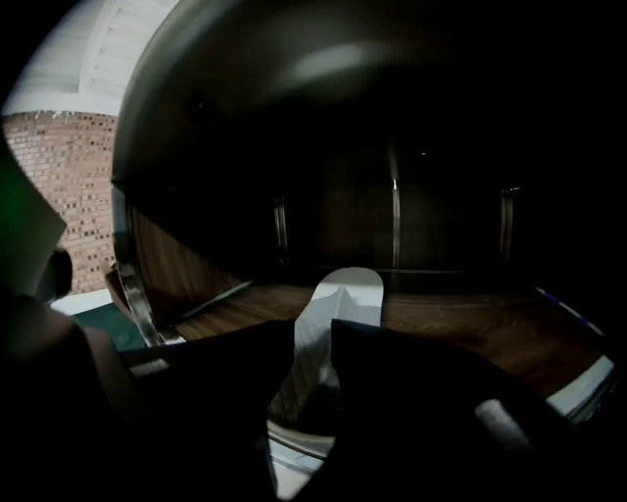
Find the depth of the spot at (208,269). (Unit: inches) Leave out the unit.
10.5
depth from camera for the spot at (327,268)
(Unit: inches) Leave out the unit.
17.3
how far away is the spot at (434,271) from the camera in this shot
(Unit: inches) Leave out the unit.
12.8
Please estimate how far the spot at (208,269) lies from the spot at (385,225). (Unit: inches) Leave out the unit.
17.3
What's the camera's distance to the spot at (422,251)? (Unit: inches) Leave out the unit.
13.5
